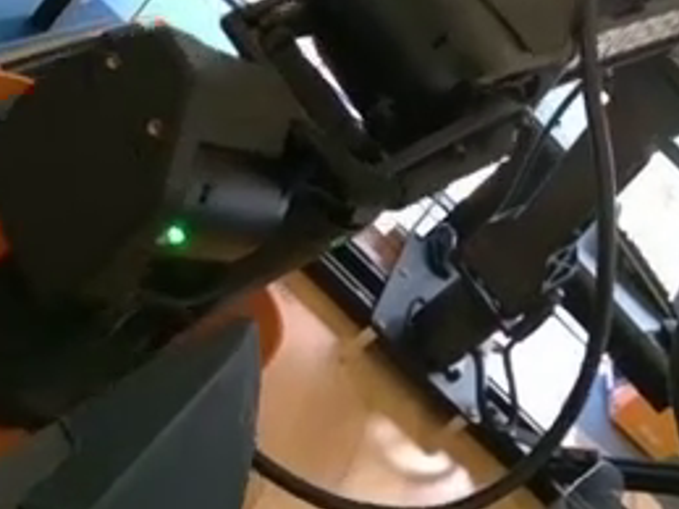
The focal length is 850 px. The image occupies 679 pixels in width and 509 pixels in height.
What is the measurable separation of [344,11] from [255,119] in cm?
5.0

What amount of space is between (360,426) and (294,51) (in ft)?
1.278

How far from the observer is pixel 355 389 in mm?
634

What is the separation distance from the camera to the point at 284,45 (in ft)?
0.881

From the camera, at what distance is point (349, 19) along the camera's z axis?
0.270 m

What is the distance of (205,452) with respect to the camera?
90mm

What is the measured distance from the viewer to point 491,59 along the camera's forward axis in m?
0.265

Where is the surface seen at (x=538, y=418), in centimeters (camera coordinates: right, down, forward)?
(17.9, 14.6, 76.6)

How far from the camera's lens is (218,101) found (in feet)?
0.779

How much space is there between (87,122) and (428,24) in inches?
4.25

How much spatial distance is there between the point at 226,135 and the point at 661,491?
593mm

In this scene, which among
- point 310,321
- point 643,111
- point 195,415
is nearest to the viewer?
point 195,415

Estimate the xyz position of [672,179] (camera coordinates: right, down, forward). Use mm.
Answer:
(1321, -298, 3299)

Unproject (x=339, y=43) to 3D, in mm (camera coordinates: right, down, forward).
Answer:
(0, -69, 274)

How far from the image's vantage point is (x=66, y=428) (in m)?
0.075

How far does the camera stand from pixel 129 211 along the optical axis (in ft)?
0.754

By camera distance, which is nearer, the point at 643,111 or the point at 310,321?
the point at 643,111

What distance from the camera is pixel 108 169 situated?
0.768 feet

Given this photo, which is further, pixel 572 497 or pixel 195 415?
pixel 572 497

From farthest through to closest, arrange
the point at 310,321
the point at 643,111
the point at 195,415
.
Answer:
the point at 310,321 > the point at 643,111 > the point at 195,415

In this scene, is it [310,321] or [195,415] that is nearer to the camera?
[195,415]

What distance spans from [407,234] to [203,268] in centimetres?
57.0
